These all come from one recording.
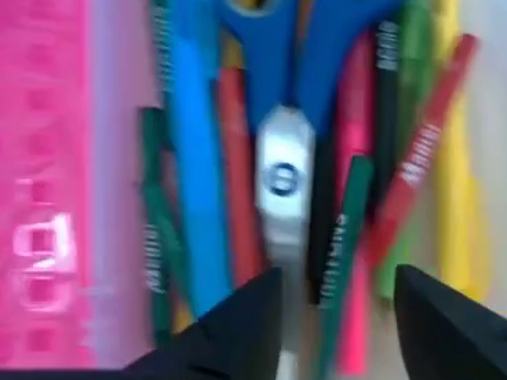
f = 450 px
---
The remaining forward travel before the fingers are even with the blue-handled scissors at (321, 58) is 2.1 in.
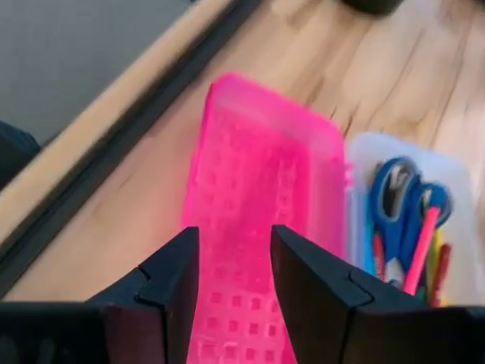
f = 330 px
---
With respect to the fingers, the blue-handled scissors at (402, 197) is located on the right.
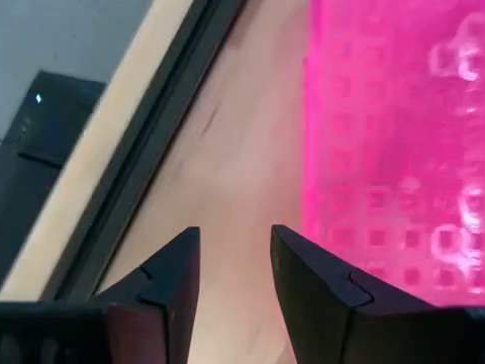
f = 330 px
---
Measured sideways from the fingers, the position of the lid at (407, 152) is 3.4 in to the right.
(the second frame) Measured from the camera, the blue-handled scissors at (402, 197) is 11.5 in away.
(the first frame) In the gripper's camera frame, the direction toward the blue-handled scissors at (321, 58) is up.
